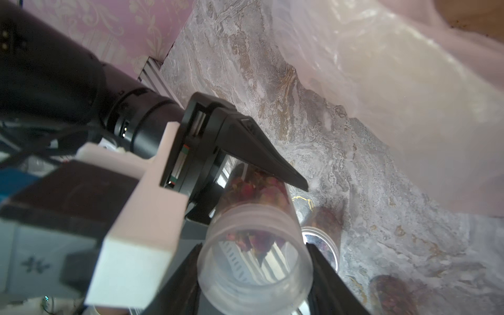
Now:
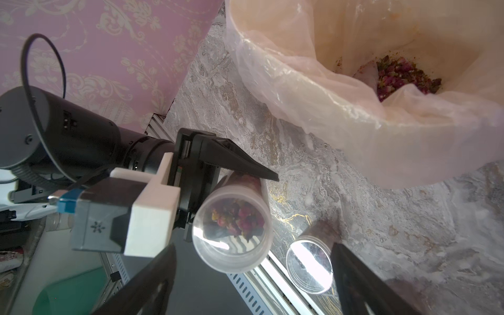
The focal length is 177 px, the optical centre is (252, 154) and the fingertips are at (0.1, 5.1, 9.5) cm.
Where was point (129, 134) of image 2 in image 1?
[119, 77]
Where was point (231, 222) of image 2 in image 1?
[243, 237]
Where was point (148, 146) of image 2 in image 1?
[145, 103]
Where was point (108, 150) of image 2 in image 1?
[88, 95]
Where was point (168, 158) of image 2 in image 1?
[173, 131]
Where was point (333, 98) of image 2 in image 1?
[466, 75]
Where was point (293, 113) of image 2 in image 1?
[350, 88]
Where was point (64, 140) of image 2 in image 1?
[2, 72]
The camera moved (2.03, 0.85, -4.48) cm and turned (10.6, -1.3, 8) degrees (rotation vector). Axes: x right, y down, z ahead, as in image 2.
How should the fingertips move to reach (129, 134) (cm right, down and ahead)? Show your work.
In image 1: (119, 77)
Lens distortion: small
With the camera's turn undone = (119, 77) rotated by (-10.6, 1.3, -8) degrees = (125, 131)
Parallax in x = 125 - 129 = -4 px, too small to triangulate
Depth: about 19.4 cm
Right of the camera: about -13.6 cm
Down from the camera: about -2.1 cm
Offset = (right, down, depth) - fingertips = (-13.6, -2.1, 19.4) - (0.1, 5.1, 9.5) = (-13.7, -7.2, 9.9) cm
Between the fingers? no
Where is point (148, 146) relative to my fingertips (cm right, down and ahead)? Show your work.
In image 1: (145, 103)
Lens distortion: small
With the camera's turn undone = (145, 103) rotated by (-10.6, 1.3, -8) degrees = (150, 152)
Parallax in y = 152 - 146 = 6 px, too small to triangulate
Depth: about 19.0 cm
Right of the camera = (x - centre x) * depth / focal length = (148 - 252) * 19.0 / 177 = -11.2 cm
Down from the camera = (y - centre y) * depth / focal length = (146 - 154) * 19.0 / 177 = -0.9 cm
Offset = (right, down, depth) - fingertips = (-11.2, -0.9, 19.0) - (0.1, 5.1, 9.5) = (-11.3, -6.0, 9.5) cm
Between the fingers? no
